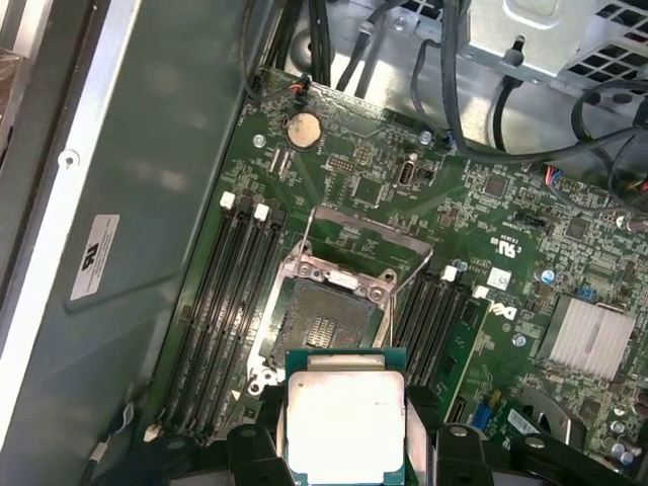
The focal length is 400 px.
Measured from the camera, the spot at [182, 431] is 25.0cm away.
The estimated depth of the socket at [325, 318] from the camera is 24.9cm.
A string stretched from the socket at [325, 318] to the spot at [308, 150] would measure 10.4cm.
The distance from the camera to the spot at [308, 150] is 24.6cm.
